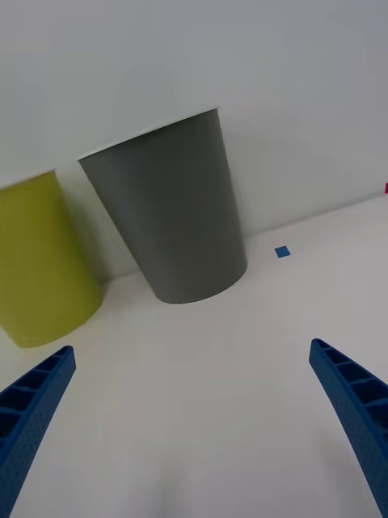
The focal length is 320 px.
Give the depth of the gray bin relative to the camera. Round it. -> About 38 cm.
What would you say the width of the gray bin is? Round it. -> Just about 16 cm.
